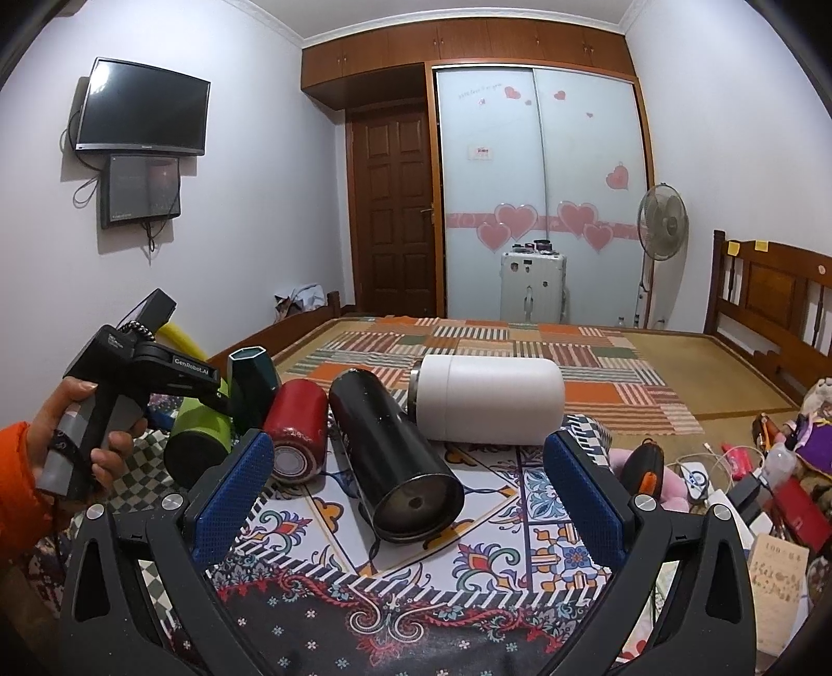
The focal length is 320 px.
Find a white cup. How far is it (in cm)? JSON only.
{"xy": [489, 398], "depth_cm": 25.7}
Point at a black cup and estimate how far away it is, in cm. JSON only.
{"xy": [395, 458], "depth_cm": 19.1}
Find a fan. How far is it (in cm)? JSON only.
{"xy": [663, 219], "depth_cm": 117.8}
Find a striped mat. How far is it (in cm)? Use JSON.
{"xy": [499, 343], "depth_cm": 108.3}
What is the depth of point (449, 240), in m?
2.072
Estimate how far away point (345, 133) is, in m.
2.475
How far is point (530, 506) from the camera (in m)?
0.212
